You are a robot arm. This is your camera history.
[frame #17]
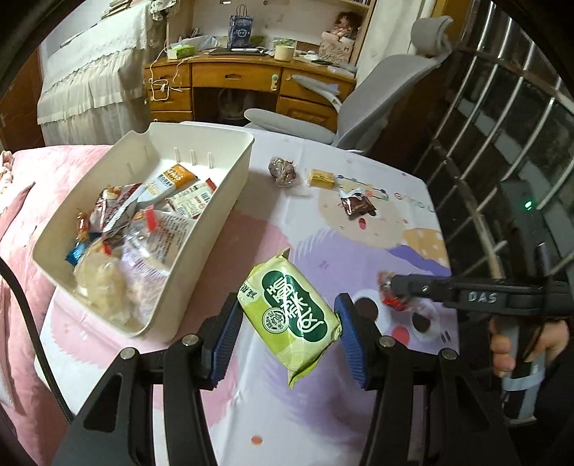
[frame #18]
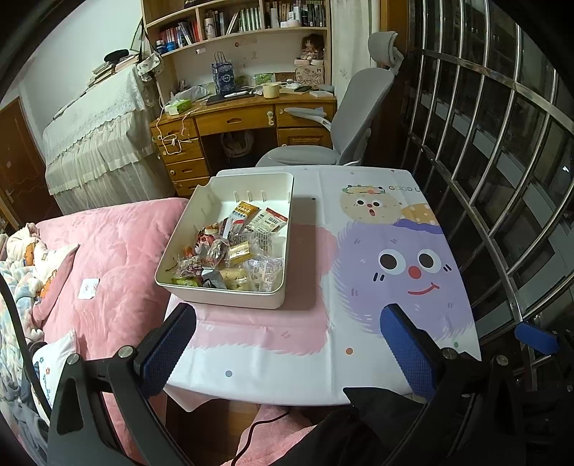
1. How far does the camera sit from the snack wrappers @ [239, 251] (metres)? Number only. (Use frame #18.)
0.380
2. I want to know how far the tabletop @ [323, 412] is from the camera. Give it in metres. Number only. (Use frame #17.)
0.193
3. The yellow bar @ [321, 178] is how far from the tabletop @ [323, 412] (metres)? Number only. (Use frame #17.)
0.359
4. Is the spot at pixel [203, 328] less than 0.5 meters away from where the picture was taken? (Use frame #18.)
Yes.
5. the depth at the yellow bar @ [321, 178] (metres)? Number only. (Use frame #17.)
0.378
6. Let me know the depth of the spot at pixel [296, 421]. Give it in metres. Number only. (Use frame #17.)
0.184
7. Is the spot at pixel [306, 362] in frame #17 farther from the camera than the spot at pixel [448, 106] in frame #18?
No.
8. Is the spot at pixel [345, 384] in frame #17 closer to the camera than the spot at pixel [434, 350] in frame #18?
No.
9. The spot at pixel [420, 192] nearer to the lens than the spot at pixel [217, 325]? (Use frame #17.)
No.
